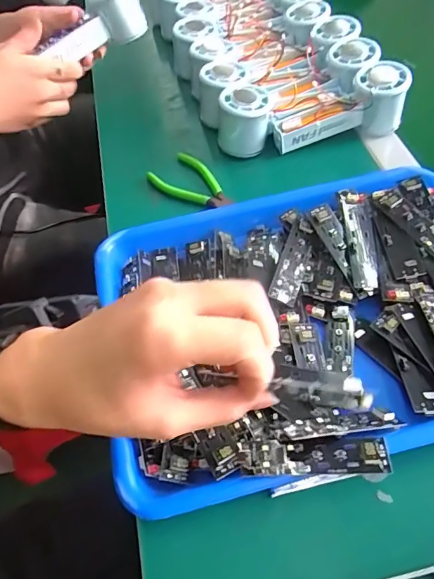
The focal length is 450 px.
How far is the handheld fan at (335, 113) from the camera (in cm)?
50.7
